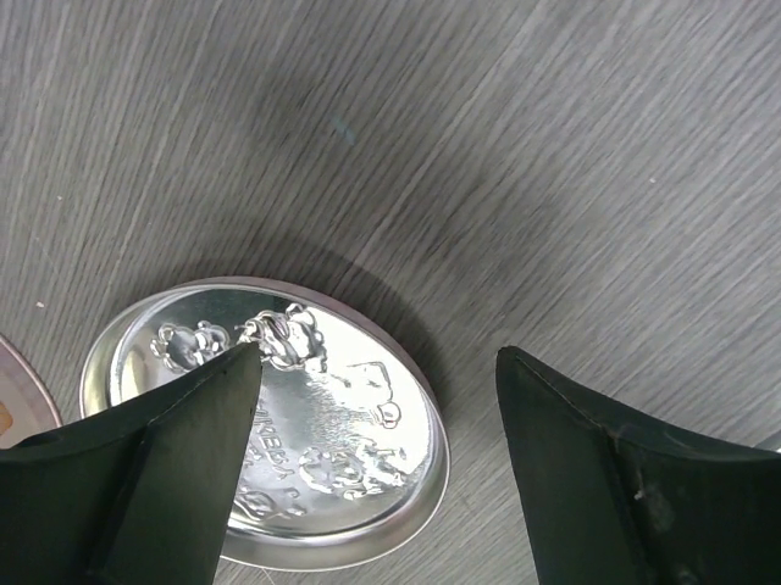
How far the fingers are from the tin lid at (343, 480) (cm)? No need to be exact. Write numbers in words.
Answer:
Eight centimetres
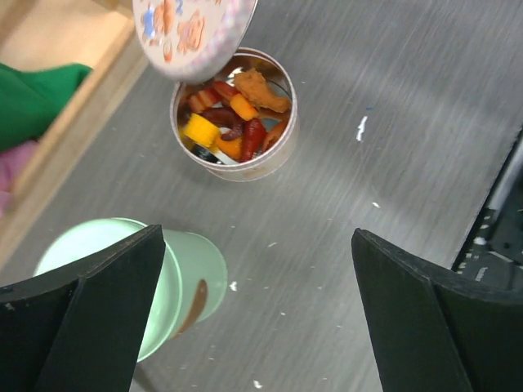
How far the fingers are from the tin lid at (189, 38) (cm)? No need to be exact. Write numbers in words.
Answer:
Fourteen centimetres
